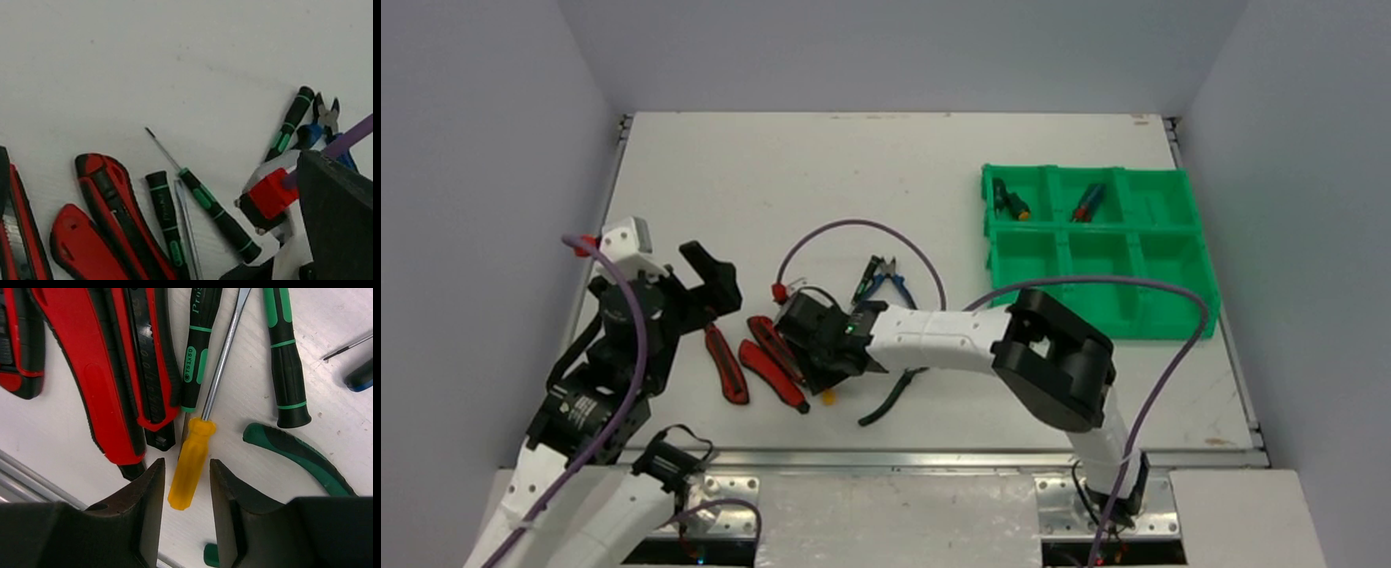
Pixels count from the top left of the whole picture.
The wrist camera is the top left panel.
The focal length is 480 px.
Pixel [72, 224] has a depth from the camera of 360 millimetres.
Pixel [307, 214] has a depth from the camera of 143 millimetres.
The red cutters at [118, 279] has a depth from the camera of 363 millimetres.
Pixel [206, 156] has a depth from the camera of 437 millimetres.
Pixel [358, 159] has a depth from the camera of 501 millimetres.
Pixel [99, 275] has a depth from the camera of 358 millimetres.
